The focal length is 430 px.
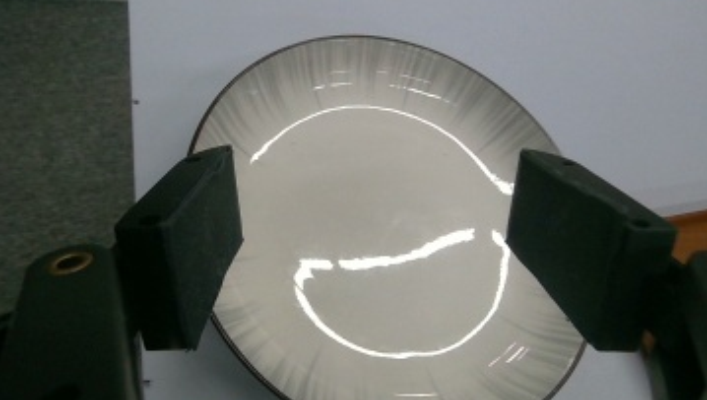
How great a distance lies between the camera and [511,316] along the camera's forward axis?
7.63 inches

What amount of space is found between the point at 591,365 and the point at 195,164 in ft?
0.662

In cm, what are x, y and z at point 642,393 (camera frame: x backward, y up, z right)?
(-20.5, -9.1, 13.6)

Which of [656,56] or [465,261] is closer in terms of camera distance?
[465,261]

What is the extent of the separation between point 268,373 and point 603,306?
105 mm

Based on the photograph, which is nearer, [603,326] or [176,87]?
[603,326]

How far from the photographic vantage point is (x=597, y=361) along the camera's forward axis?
0.205m

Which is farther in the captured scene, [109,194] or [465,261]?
[109,194]

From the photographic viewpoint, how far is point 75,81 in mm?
914

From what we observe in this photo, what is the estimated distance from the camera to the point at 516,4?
32.0 centimetres

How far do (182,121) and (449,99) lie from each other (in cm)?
13.8

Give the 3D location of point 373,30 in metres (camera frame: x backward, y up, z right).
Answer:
(-0.263, 0.106, 0.012)

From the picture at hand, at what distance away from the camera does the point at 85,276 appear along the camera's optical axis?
6.7 centimetres

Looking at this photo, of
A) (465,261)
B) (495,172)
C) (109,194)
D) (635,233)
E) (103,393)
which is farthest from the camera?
(109,194)

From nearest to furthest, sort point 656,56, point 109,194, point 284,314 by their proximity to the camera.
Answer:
point 284,314 < point 656,56 < point 109,194

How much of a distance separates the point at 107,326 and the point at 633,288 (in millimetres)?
86

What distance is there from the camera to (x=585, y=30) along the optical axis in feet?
1.086

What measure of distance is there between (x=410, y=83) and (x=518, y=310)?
0.125 m

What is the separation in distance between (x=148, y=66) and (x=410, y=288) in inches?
6.67

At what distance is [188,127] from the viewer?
0.672ft

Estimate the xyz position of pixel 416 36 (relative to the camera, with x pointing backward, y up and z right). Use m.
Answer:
(-0.271, 0.105, 0.040)

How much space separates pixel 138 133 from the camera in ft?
0.647

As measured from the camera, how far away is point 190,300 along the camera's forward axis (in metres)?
0.079
